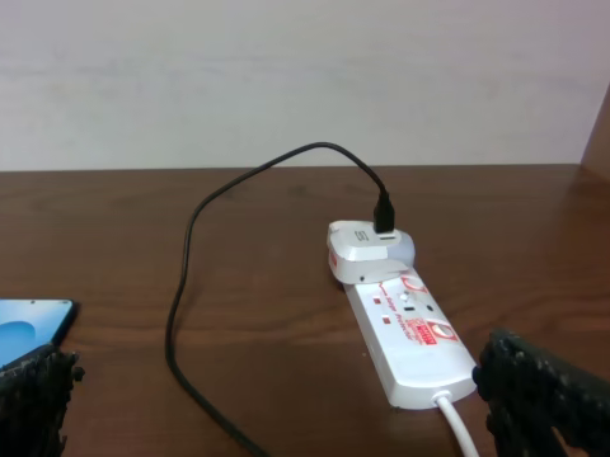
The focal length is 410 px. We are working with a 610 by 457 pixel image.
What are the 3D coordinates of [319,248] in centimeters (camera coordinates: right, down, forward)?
(1.4, 2.1, 44.1)

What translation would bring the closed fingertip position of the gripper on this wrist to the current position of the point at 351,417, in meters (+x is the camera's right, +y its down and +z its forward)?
(0.040, 0.089, 0.180)

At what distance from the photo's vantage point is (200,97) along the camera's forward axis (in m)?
0.56

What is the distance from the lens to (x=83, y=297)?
0.35 metres

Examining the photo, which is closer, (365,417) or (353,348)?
(365,417)

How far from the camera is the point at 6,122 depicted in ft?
1.74

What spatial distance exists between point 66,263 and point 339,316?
0.889 ft

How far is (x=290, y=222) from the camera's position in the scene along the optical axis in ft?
1.58

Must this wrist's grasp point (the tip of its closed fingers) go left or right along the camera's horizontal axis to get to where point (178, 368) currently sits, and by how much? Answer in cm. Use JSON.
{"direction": "left", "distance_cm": 8.2}

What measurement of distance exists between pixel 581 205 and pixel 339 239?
0.39 meters

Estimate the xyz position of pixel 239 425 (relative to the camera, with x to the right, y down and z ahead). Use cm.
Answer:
(-4.2, 12.7, 26.1)

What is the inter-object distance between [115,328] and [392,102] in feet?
1.56

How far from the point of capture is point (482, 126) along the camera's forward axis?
0.65 m

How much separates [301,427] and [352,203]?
1.037 ft

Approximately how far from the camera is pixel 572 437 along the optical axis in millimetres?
67

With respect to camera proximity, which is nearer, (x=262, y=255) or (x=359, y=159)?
(x=262, y=255)

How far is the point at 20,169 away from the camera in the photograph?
565mm

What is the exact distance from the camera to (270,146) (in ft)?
2.00

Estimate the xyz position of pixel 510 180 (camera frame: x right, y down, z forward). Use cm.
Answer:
(29.3, -6.9, 62.4)

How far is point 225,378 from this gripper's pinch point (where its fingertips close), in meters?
0.21

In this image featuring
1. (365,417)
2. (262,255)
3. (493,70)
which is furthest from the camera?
(493,70)

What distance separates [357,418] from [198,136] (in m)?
0.45

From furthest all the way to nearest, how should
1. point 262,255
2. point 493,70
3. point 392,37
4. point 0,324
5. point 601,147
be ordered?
point 601,147, point 493,70, point 392,37, point 262,255, point 0,324

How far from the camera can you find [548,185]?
0.61m

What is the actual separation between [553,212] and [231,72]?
0.45 meters

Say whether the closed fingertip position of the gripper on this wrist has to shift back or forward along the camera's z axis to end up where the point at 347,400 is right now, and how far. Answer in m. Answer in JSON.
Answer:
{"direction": "forward", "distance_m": 0.190}

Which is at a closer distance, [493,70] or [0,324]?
[0,324]
